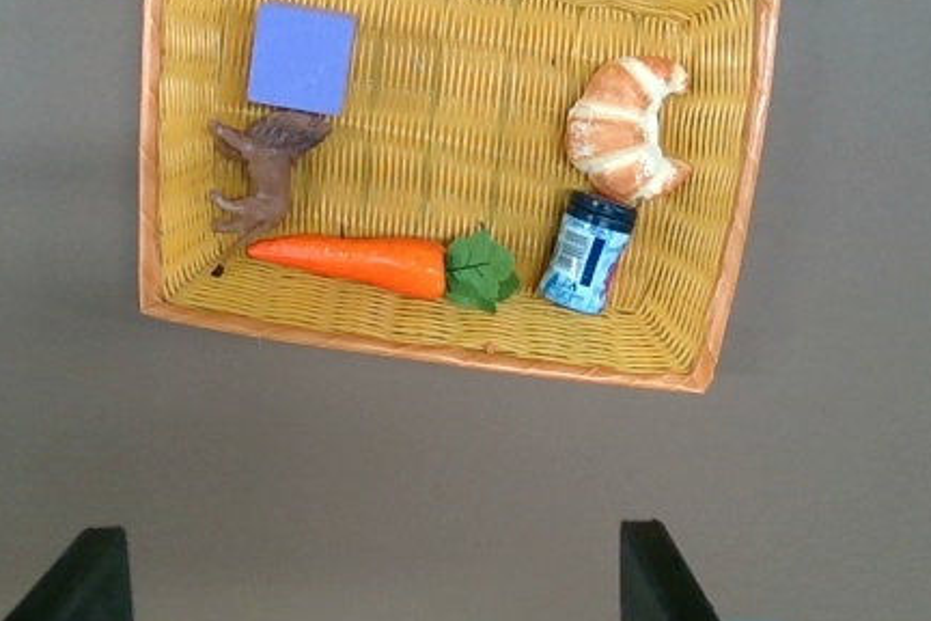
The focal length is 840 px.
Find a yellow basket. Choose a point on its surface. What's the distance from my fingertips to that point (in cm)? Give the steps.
Where the fingertips would meet: at (379, 535), depth ≈ 16.4 cm
Yellow basket: at (488, 18), depth ≈ 56.8 cm
Forward = object depth - fingertip depth = 56.8 - 16.4 = 40.4 cm
Right of the fingertips ≈ 4.7 cm
Down from the fingertips ≈ -20.5 cm
Straight-line distance = √(forward² + right² + down²) = √(40.4² + 4.7² + (-20.5)²) = 45.5 cm
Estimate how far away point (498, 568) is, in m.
0.659
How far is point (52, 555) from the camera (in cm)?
66.1
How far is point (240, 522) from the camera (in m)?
0.653
